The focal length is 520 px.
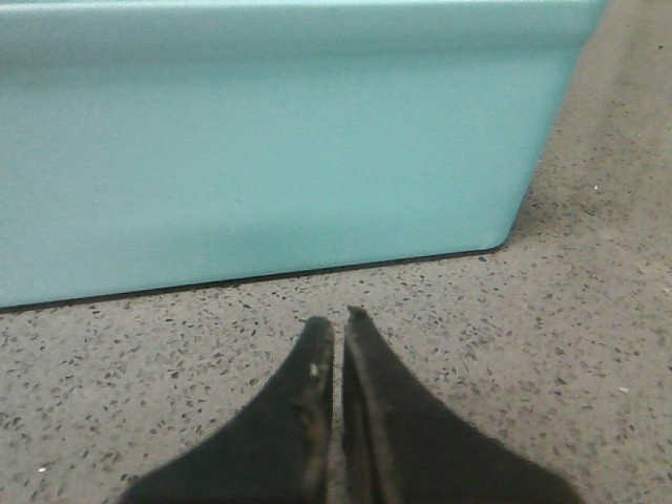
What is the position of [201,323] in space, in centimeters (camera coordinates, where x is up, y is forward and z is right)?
(-3.3, 18.2, -4.8)

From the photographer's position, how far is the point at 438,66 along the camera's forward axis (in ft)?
0.517

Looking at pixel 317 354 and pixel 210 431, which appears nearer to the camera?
pixel 317 354

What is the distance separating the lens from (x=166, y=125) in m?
0.150

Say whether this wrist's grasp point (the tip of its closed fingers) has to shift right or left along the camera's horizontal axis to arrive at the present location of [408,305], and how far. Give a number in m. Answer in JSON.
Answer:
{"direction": "right", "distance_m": 0.027}

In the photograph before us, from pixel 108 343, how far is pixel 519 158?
156mm

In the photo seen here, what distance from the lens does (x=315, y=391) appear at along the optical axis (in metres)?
0.079

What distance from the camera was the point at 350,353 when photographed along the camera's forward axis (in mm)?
94

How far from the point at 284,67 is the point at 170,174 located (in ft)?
0.158

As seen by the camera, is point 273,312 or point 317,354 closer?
point 317,354

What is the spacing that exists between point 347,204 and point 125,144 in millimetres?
74

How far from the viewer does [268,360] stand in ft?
0.560

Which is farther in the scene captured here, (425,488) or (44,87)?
(44,87)

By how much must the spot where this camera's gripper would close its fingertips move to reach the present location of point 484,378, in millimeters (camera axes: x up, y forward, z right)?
(-15, 52, 48)

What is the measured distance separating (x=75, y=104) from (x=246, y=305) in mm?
87

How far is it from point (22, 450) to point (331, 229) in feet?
0.373

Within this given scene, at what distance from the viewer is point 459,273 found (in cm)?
21.0

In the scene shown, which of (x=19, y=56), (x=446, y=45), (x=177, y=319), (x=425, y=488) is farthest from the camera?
(x=177, y=319)

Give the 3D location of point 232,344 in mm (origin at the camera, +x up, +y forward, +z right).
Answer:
(-38, 175, -35)

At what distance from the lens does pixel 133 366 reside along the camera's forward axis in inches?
6.54

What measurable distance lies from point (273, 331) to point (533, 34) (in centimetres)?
12.7

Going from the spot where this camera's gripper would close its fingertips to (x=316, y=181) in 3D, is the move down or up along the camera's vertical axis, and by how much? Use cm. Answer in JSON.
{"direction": "up", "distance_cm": 5.0}

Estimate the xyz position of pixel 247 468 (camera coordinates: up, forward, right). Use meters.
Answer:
(-0.026, 0.056, -0.010)

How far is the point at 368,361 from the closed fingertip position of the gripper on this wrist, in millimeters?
30

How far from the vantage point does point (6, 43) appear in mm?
128

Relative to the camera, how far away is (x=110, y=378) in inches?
6.39

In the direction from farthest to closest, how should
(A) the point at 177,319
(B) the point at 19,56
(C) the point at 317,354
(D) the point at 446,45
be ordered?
(A) the point at 177,319
(D) the point at 446,45
(B) the point at 19,56
(C) the point at 317,354
